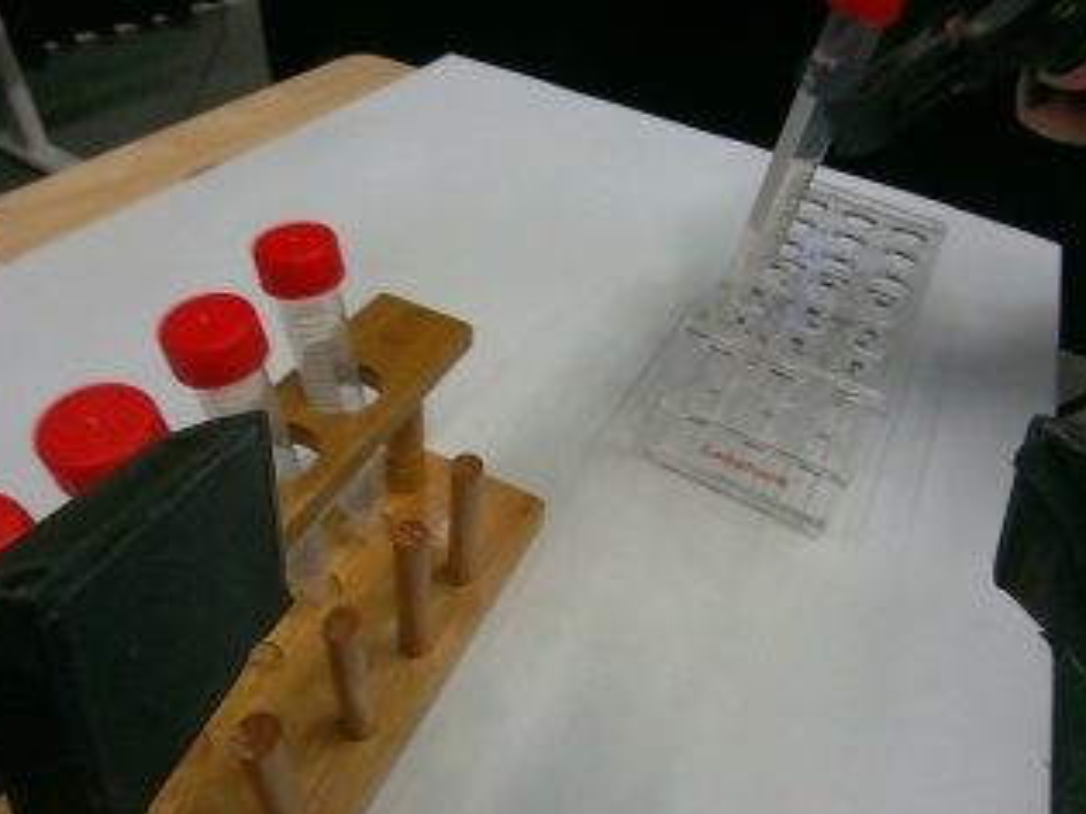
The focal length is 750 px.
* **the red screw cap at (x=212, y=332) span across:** 1.8 centimetres
